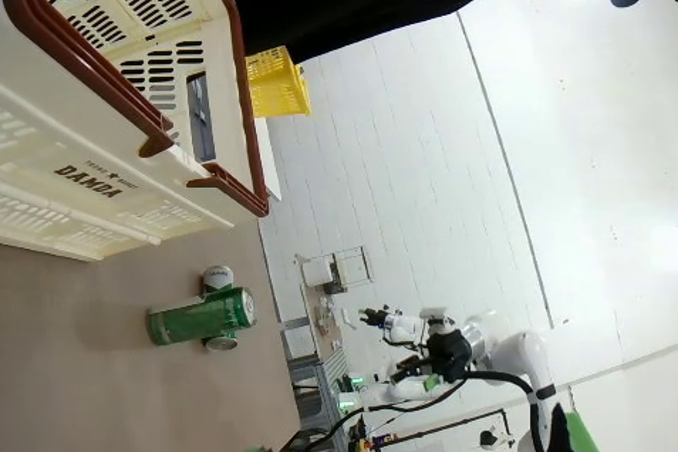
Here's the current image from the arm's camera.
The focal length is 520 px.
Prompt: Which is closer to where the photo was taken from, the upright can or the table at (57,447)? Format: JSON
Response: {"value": "table"}

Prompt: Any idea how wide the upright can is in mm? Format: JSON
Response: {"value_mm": 45}

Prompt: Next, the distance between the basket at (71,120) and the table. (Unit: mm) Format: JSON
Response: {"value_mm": 294}

